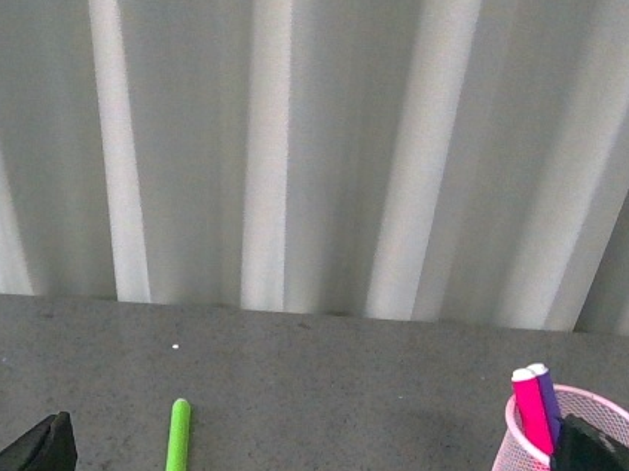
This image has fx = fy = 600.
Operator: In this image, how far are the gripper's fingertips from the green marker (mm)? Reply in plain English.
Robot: Right now, the green marker is 370 millimeters from the gripper tips.
